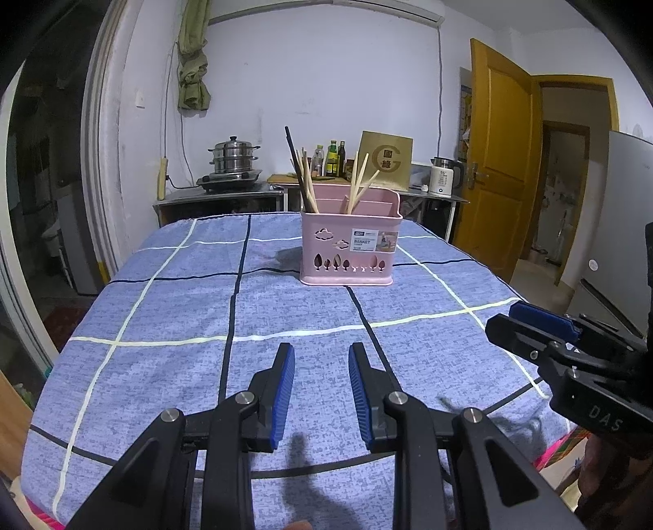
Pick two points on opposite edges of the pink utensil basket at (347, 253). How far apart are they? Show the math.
Actual size ~ 13.9 cm
Opposite edges: (302, 234), (398, 236)
Apparent size = sqrt((398 - 302)**2 + (236 - 234)**2) = 96 px
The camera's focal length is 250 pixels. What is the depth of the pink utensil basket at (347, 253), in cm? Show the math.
Depth = focal length * actual size / apparent size = 250 * 13.9 / 96 = 36.2 cm
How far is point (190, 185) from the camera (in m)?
1.481
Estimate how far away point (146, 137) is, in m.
0.872
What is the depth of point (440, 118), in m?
1.432
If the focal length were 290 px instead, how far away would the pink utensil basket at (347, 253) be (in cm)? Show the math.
Depth = focal length * actual size / apparent size = 290 * 13.9 / 96 = 42.0 cm
